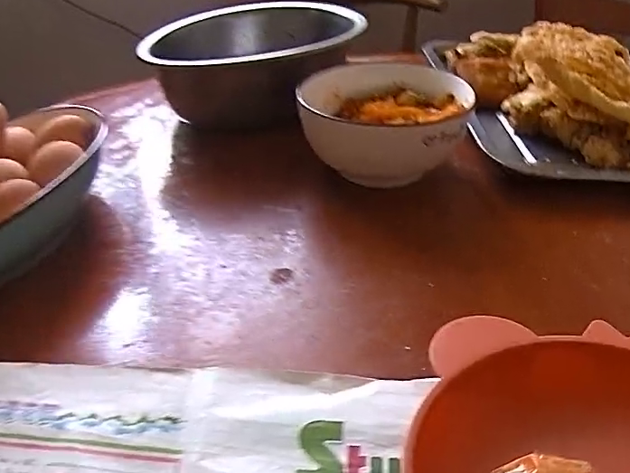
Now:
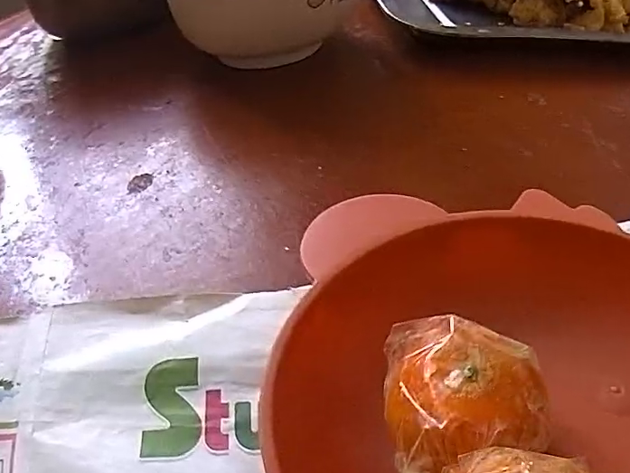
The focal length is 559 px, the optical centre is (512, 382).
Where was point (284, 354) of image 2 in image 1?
[419, 430]
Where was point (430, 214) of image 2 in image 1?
[522, 336]
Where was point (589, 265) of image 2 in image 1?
out of view
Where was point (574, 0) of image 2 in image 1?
out of view
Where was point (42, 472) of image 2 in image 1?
out of view
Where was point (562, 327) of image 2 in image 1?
[613, 426]
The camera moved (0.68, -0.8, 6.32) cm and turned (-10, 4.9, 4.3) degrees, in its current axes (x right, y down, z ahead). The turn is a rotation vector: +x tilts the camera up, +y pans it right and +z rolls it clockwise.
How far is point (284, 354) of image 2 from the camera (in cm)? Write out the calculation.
Match in image 1: (419, 430)
Lens distortion: too large to triangulate
Depth by eye ≈ 12.9 cm
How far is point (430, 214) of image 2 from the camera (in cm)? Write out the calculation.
Match in image 1: (522, 336)
Lens distortion: too large to triangulate
Depth by eye ≈ 16.5 cm
